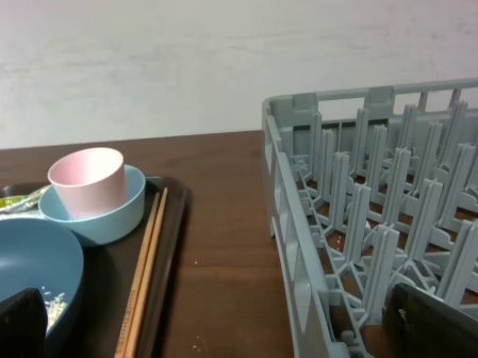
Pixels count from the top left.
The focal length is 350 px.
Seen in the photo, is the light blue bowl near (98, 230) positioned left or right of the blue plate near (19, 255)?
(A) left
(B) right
B
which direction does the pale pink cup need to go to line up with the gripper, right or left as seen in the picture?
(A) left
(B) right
B
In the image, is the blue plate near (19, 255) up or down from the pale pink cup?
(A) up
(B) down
B
